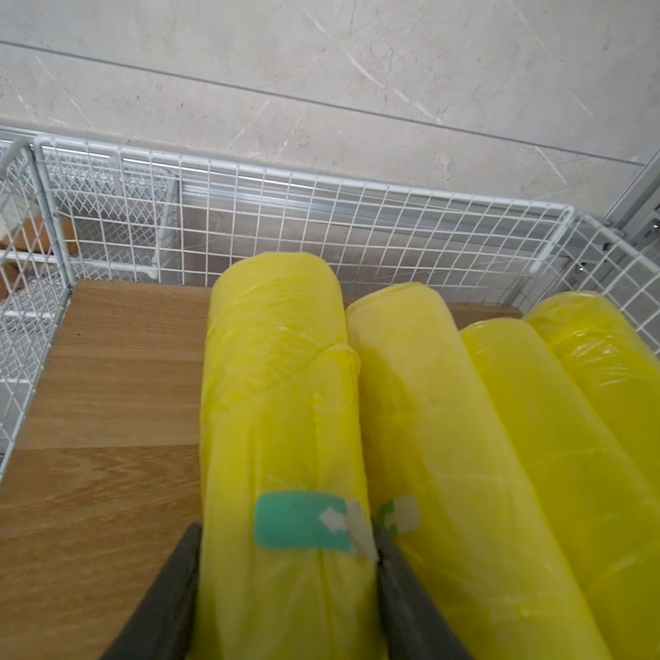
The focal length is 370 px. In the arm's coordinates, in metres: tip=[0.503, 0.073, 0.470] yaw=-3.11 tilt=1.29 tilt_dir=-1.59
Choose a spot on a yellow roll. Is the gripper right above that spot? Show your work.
Yellow roll: pixel (615, 388)
Spot straight below the gripper: (295, 541)
Offset right in the picture ≈ 0.134 m
Offset up in the picture ≈ 0.064 m
Picture right, in the arm's axes = (cos(yaw), sin(yaw)) = (cos(-3.11), sin(-3.11)) = (-1.000, -0.032)
Picture up, in the arm's axes = (-sin(yaw), cos(yaw)) = (0.032, -1.000)
Move = offset right × picture right + offset up × picture up = 0.134 × (-1.000, -0.032) + 0.064 × (0.032, -1.000) = (-0.132, -0.068) m
Target = tip + move = (0.503, 0.073) + (-0.132, -0.068) = (0.371, 0.005) m
Distance to move = √((-0.132)² + (-0.068)²) = 0.148 m
Lined up (within 0.02 m)? 0.148 ≥ 0.02, so no
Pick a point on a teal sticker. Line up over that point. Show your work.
Teal sticker: pixel (296, 518)
Spot straight below the gripper: (295, 541)
Offset right in the picture ≈ -0.006 m
Offset up in the picture ≈ -0.006 m, ignoring height (the point only appears above the landing spot because of the viewpoint)
Picture right, in the arm's axes = (cos(yaw), sin(yaw)) = (cos(-3.11), sin(-3.11)) = (-1.000, -0.032)
Picture up, in the arm's axes = (-sin(yaw), cos(yaw)) = (0.032, -1.000)
Move = offset right × picture right + offset up × picture up = -0.006 × (-1.000, -0.032) + (-0.006) × (0.032, -1.000) = (0.006, 0.006) m
Target = tip + move = (0.503, 0.073) + (0.006, 0.006) = (0.509, 0.079) m
Distance to move = √(0.006² + 0.006²) = 0.008 m
Lined up before moving (within 0.02 m)? 0.008 < 0.02, so yes
